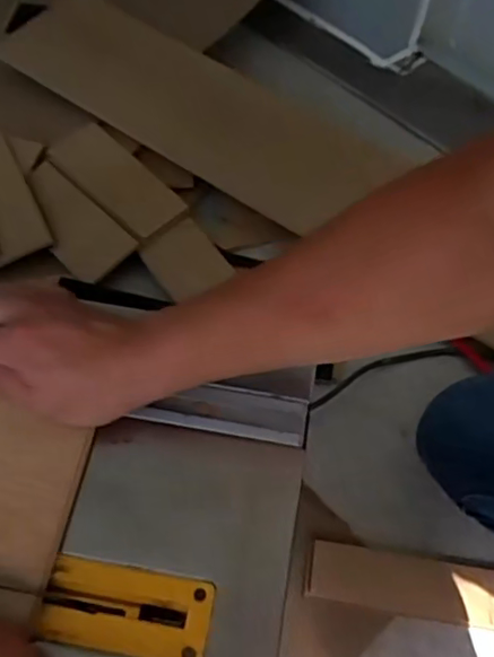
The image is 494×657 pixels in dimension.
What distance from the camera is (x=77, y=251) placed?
87.1cm

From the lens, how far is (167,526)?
0.417m

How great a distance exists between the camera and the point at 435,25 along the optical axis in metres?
1.166

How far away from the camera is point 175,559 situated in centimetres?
41.0

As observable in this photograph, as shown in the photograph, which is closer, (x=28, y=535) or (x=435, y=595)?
(x=28, y=535)

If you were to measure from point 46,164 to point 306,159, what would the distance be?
1.435 feet

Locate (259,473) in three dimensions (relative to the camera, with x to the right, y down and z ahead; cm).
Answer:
(0.8, 9.7, 44.0)

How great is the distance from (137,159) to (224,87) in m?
0.187

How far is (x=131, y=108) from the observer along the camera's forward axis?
100.5cm

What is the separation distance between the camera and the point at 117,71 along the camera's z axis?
0.944 meters

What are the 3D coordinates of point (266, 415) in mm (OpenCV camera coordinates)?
(14, 63, 469)

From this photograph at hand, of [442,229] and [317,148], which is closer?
[442,229]

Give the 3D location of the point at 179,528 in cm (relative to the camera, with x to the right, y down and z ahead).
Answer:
(-4.3, 12.8, 41.6)

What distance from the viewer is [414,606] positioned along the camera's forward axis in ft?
2.213

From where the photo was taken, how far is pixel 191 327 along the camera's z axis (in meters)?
0.412

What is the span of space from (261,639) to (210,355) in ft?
0.571

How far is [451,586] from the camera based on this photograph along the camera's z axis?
0.681 metres

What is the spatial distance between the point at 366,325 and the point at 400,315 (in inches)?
0.76

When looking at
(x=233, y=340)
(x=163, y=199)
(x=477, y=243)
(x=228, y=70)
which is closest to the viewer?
(x=477, y=243)

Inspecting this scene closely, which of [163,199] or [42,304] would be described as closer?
[42,304]

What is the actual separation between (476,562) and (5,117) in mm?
906

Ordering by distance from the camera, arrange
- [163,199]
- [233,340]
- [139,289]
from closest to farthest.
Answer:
[233,340] < [139,289] < [163,199]

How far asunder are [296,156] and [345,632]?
75.6 centimetres
